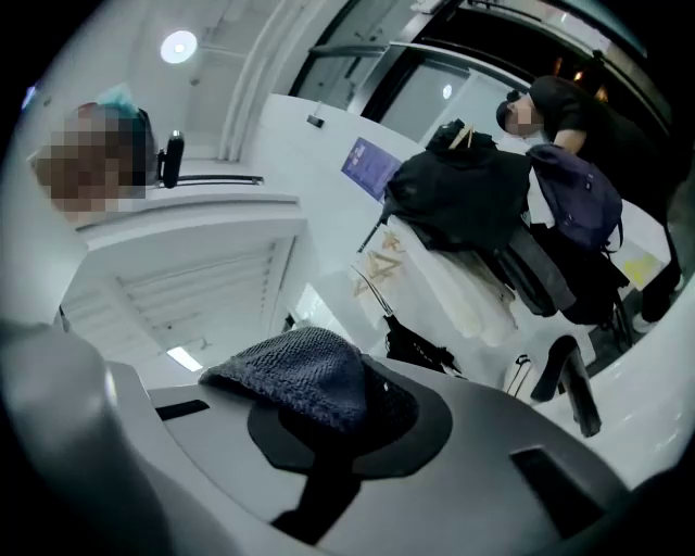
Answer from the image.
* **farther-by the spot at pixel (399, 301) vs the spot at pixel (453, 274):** 24 in
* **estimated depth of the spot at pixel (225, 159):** 85 in
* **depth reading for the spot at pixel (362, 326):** 45 in
